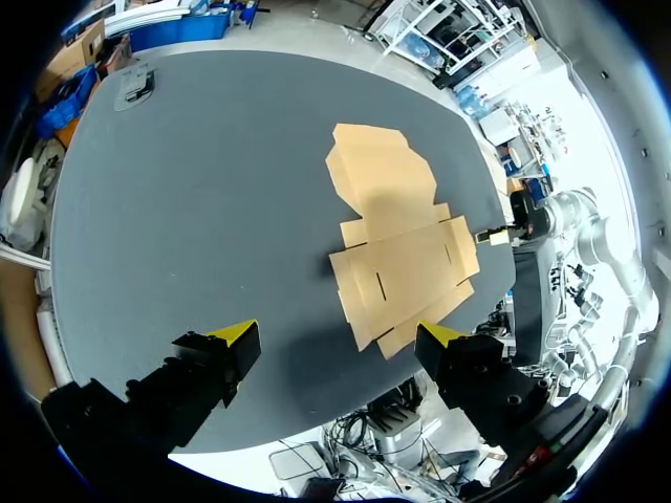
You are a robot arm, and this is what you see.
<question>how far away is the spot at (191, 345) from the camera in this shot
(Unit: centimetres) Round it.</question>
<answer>7 centimetres</answer>
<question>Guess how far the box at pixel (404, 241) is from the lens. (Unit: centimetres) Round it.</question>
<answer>36 centimetres</answer>
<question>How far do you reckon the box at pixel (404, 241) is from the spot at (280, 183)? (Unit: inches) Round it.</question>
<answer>9 inches</answer>
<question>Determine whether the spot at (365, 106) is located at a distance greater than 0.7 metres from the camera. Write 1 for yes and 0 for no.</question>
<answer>0</answer>
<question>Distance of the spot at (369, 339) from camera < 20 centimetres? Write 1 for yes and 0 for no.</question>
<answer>0</answer>
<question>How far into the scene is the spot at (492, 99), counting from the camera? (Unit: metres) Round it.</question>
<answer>2.63 metres</answer>
